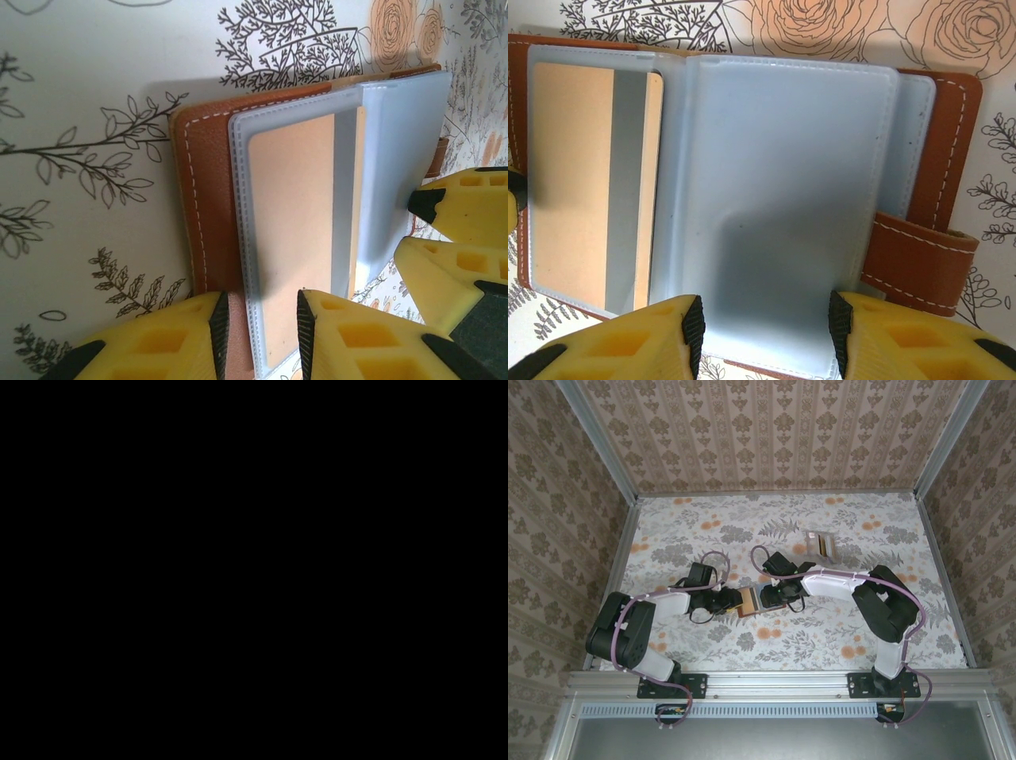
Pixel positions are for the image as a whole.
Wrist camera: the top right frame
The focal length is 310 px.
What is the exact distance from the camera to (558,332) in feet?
0.456

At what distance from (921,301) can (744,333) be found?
0.054 m

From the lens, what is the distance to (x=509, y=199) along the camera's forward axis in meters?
0.102

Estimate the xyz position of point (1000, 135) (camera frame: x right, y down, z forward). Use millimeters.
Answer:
(62, -14, 81)

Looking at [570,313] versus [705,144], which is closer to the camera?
[705,144]

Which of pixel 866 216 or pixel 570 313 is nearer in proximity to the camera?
pixel 866 216

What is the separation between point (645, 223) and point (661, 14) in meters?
0.070

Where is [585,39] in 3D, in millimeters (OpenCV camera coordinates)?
(-65, -55, 111)

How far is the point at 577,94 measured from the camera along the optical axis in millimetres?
103

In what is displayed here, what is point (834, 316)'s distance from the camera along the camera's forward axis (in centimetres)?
8.9

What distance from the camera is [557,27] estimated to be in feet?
0.375

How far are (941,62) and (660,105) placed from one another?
8.0cm

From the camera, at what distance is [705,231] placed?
0.317 ft

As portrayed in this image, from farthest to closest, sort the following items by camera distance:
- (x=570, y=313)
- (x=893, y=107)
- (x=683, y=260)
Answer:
(x=570, y=313) → (x=683, y=260) → (x=893, y=107)

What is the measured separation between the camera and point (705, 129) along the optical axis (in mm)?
91

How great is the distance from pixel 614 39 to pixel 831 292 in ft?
0.365

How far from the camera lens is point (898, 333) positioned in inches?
2.76
